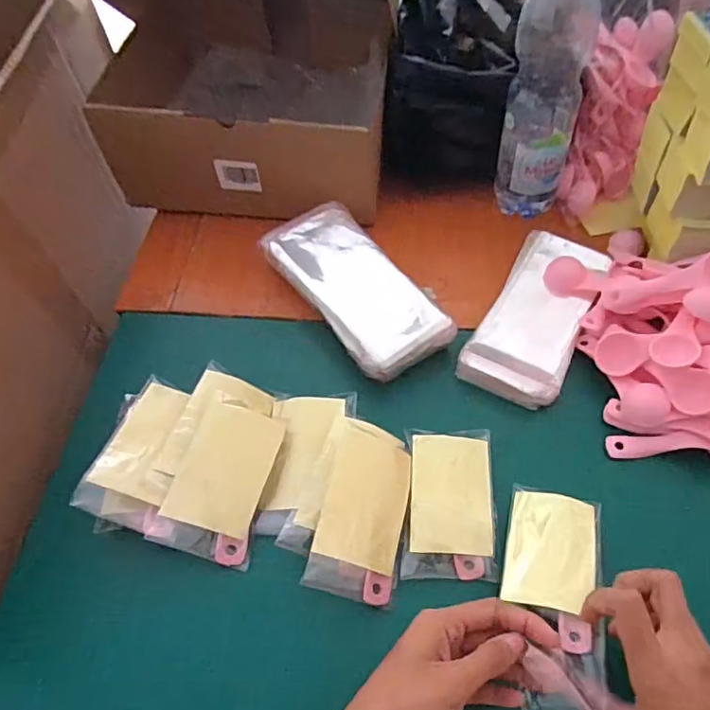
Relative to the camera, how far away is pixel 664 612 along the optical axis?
0.275m

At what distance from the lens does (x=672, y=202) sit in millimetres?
475

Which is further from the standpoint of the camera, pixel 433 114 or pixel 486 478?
pixel 433 114

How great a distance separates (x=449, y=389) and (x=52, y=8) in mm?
488

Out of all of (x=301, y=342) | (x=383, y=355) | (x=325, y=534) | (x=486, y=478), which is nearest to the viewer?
(x=325, y=534)

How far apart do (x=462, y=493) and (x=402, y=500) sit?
0.046 metres

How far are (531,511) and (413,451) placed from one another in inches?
3.90

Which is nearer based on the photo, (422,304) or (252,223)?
(422,304)

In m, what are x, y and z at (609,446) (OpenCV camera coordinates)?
(0.207, 0.074, 0.419)

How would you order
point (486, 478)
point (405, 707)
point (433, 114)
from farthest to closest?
1. point (433, 114)
2. point (486, 478)
3. point (405, 707)

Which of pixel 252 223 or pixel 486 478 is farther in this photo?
pixel 252 223

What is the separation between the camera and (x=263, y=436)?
16.59 inches

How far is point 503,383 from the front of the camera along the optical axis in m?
0.451

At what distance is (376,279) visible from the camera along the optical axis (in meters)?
0.497

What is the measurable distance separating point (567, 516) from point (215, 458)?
0.851 ft

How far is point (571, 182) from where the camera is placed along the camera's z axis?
23.08 inches

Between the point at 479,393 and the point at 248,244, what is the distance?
10.95 inches

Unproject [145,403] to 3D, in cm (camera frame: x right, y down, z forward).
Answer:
(-15.5, 4.0, 43.6)

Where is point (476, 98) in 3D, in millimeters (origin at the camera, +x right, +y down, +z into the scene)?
(127, -255, 584)

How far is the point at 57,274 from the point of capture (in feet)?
1.697

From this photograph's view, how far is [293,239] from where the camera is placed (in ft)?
1.737

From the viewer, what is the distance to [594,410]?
44.7cm

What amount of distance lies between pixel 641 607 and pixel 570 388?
0.745 ft
